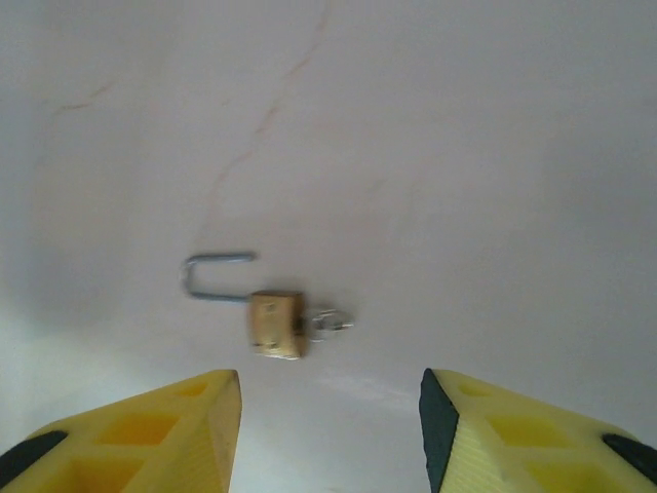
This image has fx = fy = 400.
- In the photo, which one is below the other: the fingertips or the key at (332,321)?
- the fingertips
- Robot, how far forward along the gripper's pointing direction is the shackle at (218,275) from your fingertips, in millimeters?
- 115 mm
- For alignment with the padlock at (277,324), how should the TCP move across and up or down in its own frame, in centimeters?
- left: 2.4 cm, down: 4.0 cm
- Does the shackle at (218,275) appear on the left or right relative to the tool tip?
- left
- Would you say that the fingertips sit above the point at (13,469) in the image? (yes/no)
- yes
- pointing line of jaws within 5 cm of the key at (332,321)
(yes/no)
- yes
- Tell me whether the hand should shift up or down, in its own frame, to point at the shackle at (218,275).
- down
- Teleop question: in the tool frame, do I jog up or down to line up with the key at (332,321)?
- down
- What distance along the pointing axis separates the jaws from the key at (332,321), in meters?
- 0.073 m
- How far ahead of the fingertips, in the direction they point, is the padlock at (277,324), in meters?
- 0.077 m
